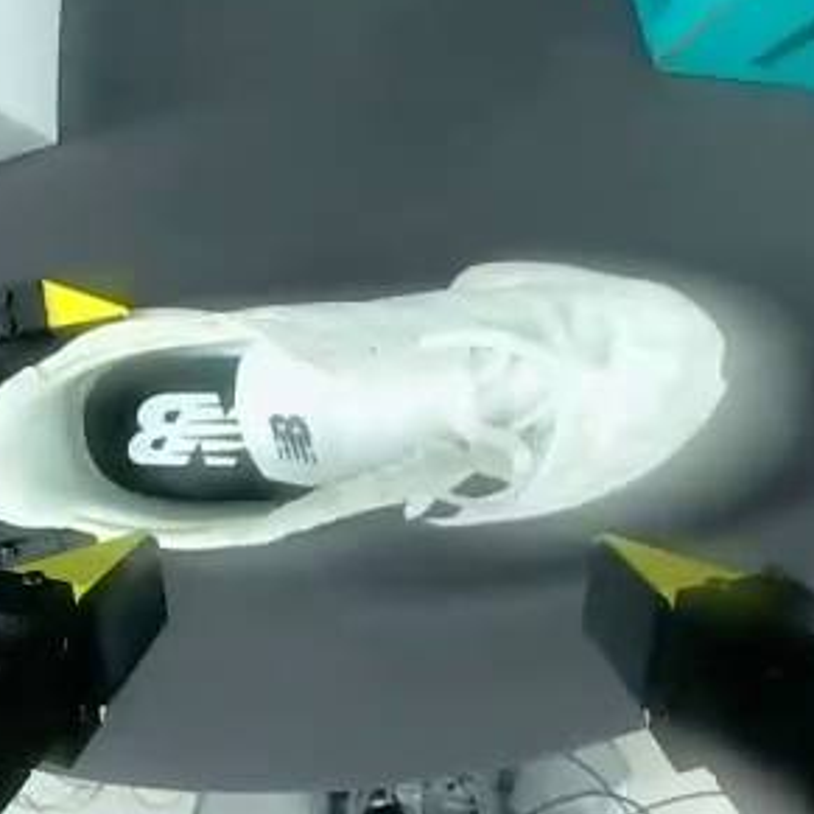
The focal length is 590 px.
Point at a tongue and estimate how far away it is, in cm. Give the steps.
Location: (331, 415)
Opposite edges: (237, 411), (449, 423)
Size in pixels = sqrt((449 - 237)**2 + (423 - 411)**2) = 212 px
Actual size ~ 6.8 cm
Distance from the camera = focal length * actual size / size in pixels = 590 * 6.8 / 212 = 18.9 cm
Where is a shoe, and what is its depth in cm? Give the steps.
Location: (518, 393)
Opposite edges: (337, 302), (362, 513)
Size in pixels = sqrt((362 - 337)**2 + (513 - 302)**2) = 212 px
Actual size ~ 7.0 cm
Distance from the camera = focal length * actual size / size in pixels = 590 * 7.0 / 212 = 19.5 cm
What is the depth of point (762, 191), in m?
0.271
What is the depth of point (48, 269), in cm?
25.9
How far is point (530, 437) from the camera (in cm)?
18.7
